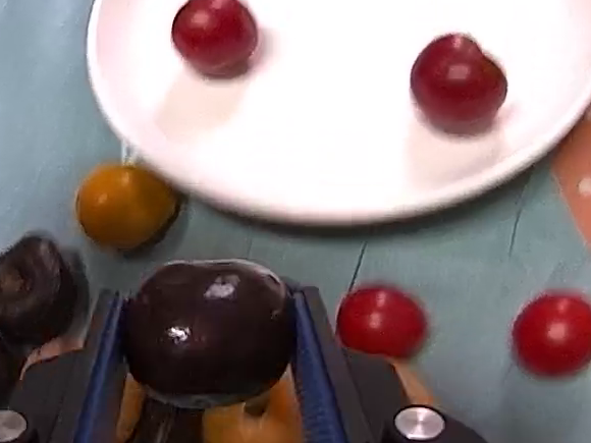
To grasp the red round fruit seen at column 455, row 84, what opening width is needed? 4 cm
